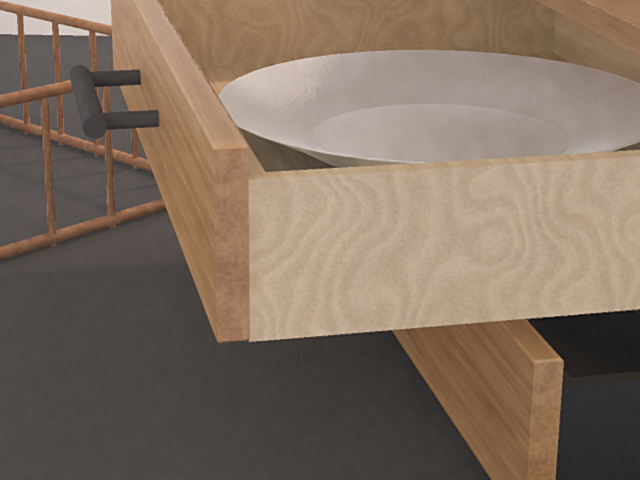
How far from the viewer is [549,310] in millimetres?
554

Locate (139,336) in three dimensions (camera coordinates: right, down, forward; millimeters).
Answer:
(-99, 53, 801)

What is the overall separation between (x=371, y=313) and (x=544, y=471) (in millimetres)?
102

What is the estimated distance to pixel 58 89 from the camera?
2.969ft

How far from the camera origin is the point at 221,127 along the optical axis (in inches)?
20.64

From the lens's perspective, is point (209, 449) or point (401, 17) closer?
point (209, 449)

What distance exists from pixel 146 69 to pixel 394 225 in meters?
0.230

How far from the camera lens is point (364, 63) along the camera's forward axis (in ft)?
2.790

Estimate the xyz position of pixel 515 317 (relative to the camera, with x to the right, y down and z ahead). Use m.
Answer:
(0.074, 0.029, 0.552)

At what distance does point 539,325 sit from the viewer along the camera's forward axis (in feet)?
2.536

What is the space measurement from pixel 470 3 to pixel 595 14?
0.279 m

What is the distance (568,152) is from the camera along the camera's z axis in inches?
28.89

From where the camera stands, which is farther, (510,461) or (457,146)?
(457,146)

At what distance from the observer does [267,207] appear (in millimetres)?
515

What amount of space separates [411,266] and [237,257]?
0.066 meters

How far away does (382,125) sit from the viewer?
783 millimetres

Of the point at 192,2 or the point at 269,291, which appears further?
the point at 192,2
